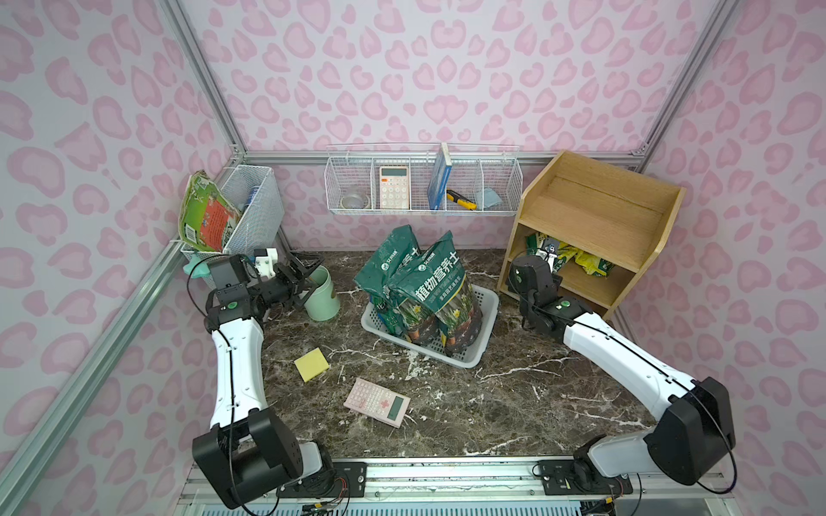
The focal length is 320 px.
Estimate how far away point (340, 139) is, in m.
0.950
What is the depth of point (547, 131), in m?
0.936
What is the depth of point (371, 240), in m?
1.248
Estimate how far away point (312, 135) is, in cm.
93.7
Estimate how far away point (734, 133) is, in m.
0.717
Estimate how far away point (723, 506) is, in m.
0.719
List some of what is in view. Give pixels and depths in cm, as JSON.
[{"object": "white mesh side basket", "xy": [260, 199], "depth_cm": 89.0}, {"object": "green red snack bag", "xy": [206, 218], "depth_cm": 74.3}, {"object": "clear glass bowl", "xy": [349, 201], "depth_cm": 98.4}, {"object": "white plastic basket", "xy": [488, 299], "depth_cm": 98.3}, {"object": "yellow sticky note pad", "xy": [309, 366], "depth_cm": 93.6}, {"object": "blue book", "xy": [439, 173], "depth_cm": 89.0}]
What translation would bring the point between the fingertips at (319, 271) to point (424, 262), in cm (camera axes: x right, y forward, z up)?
25.1, 7.4, 2.5
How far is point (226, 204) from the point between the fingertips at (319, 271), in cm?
30.9
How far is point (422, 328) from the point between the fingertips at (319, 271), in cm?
31.2
